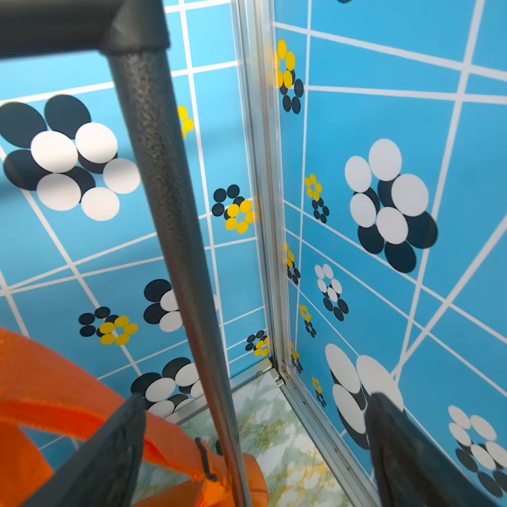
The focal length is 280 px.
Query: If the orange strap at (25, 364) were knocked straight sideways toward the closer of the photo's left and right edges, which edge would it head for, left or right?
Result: left
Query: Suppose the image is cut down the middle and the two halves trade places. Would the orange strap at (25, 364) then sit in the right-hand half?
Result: yes
